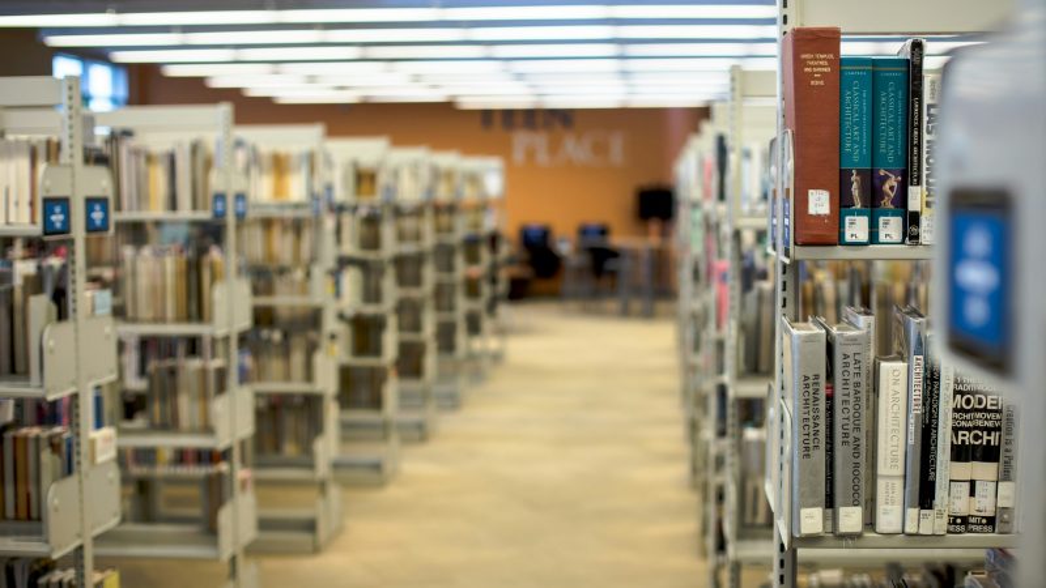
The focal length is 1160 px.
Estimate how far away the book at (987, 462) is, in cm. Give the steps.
Opposite edges: (987, 394), (983, 532)
True span ≈ 25.4 cm
Span in pixels = √((987 - 983)² + (532 - 394)²) = 138 px
Distance from the camera = focal length · true span / span in pixels = 1160 · 25.4 / 138 = 213.5 cm
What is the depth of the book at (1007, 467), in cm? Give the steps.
Opposite edges: (1009, 403), (1005, 533)
True span ≈ 23.7 cm
Span in pixels = √((1009 - 1005)² + (533 - 403)²) = 130 px
Distance from the camera = focal length · true span / span in pixels = 1160 · 23.7 / 130 = 211.5 cm
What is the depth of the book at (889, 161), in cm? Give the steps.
Opposite edges: (891, 57), (888, 244)
True span ≈ 34.8 cm
Span in pixels = √((891 - 888)² + (244 - 57)²) = 187 px
Distance from the camera = focal length · true span / span in pixels = 1160 · 34.8 / 187 = 215.9 cm
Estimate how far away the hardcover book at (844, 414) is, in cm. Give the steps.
Opposite edges: (843, 323), (857, 534)
True span ≈ 38.6 cm
Span in pixels = √((857 - 843)² + (534 - 323)²) = 211 px
Distance from the camera = focal length · true span / span in pixels = 1160 · 38.6 / 211 = 212.2 cm
